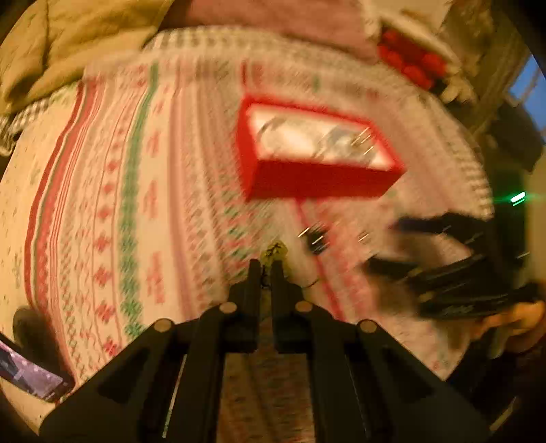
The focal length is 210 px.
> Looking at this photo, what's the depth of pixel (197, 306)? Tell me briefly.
Close to 13.6 cm.
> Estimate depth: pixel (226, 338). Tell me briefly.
Maybe 6.7 cm.
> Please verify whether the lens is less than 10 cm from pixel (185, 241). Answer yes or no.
no
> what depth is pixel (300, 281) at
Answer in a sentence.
Pixel (300, 281) sits about 16.5 cm away.
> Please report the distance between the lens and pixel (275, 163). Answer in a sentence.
I'd say 15.1 cm.
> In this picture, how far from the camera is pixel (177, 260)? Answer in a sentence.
The camera is 14.9 cm from pixel (177, 260).
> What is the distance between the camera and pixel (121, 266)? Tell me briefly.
13.2 cm or so.
